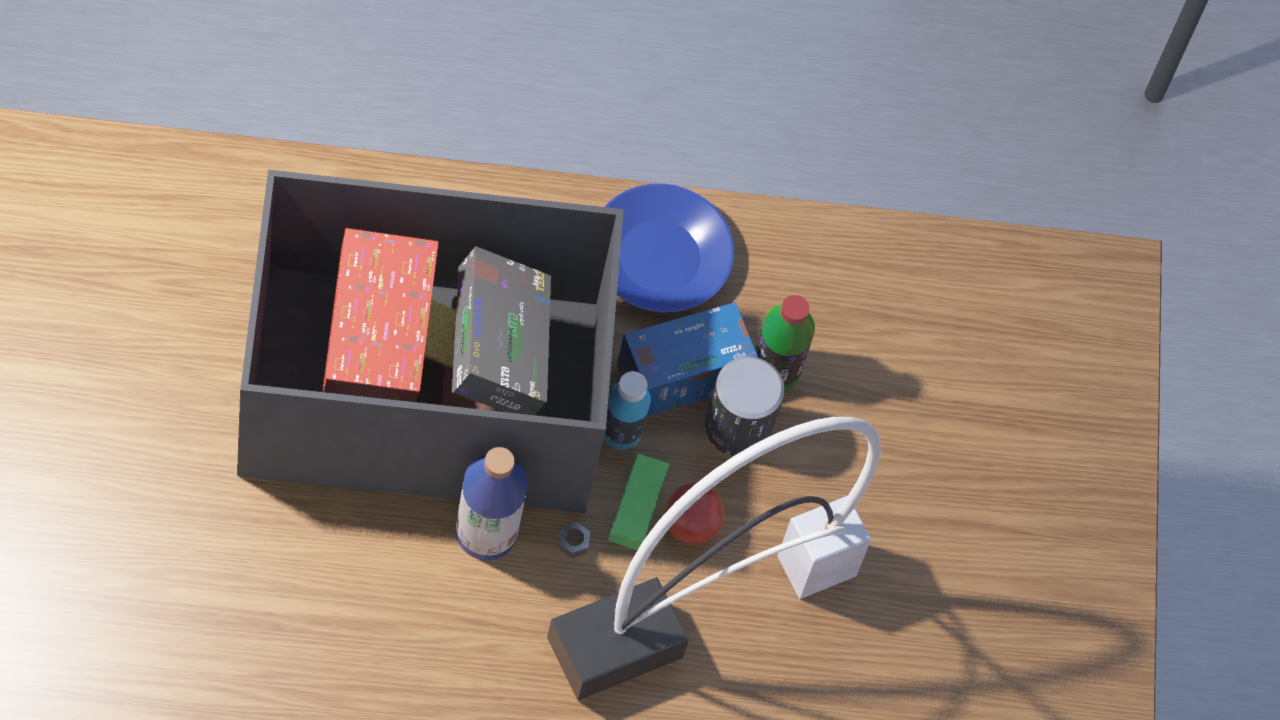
How far into the scene is the can at (743, 405), counting from the camera in metres? Answer in JSON.
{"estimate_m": 4.26}

i need the depth for the box at (685, 355)
(Unit: metres) Answer in JSON.
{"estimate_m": 4.31}

Range to the bottle at (787, 338) in metres? Answer in JSON.
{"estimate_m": 4.29}

How far into the scene is the spot at (139, 75), counting from the camera in metres? Answer in JSON.
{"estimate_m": 5.48}

distance camera the block at (638, 501)
(Unit: metres) Answer in JSON.
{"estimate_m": 4.29}

Estimate depth: the spot at (400, 401). (Unit: metres) Answer in JSON.
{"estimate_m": 4.09}

Q: distance between the bottle at (787, 338) and the box at (685, 355) in metres? Answer in JSON.
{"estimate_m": 0.11}

